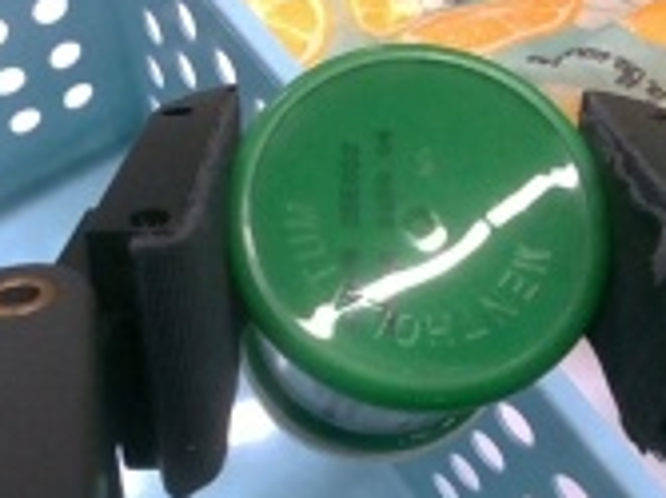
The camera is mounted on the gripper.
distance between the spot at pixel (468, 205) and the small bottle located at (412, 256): 8 millimetres
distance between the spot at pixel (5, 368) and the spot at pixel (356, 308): 30 millimetres
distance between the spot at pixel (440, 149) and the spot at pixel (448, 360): 21 millimetres
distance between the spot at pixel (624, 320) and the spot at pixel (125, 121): 180 millimetres
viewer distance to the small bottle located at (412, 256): 80 millimetres
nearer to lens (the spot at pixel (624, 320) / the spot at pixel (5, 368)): the spot at pixel (5, 368)
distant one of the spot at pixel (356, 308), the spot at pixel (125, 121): the spot at pixel (125, 121)
